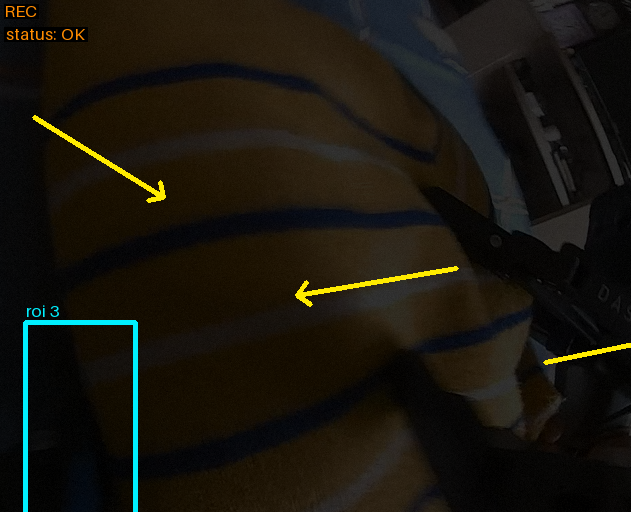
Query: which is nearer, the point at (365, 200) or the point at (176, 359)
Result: point at (176, 359)
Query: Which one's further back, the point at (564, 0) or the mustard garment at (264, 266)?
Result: point at (564, 0)
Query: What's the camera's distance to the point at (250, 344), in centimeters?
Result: 8.0
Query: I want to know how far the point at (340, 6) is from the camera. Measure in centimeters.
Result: 26.1
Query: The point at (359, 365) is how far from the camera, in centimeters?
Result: 9.2
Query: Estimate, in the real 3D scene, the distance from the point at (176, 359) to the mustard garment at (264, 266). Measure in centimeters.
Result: 2.6
